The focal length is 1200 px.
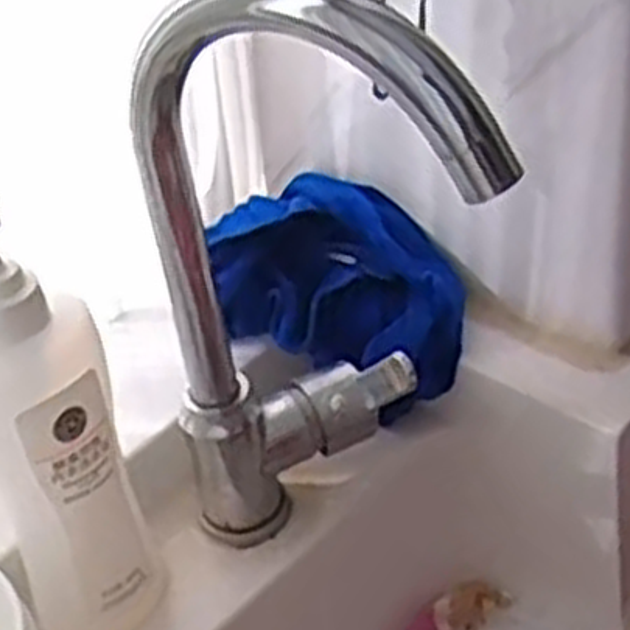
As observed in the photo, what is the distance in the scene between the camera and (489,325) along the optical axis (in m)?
0.687

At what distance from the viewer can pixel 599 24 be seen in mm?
550

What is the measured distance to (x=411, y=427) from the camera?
693 mm

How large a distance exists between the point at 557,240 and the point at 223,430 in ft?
0.686

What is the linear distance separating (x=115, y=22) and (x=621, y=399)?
34.4 cm

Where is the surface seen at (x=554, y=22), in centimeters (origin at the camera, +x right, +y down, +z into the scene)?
(11.5, -14.0, 56.9)

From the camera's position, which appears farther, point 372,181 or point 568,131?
point 372,181

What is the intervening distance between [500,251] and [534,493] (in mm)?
139

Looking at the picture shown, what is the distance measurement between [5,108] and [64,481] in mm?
270

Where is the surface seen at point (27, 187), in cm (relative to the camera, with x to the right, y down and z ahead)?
(-17.2, -7.6, 72.3)

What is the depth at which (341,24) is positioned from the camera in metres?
0.412

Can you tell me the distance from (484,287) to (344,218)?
3.59 inches

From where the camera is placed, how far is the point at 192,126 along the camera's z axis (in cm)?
74.0

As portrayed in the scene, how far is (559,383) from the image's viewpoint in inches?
25.44

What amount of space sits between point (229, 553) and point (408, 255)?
0.633 ft

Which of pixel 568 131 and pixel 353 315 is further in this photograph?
pixel 353 315

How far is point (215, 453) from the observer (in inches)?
24.34

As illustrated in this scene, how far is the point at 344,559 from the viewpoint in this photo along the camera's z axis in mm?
868

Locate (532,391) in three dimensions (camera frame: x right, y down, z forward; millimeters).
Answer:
(117, 41, 644)

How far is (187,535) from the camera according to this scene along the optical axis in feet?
2.106
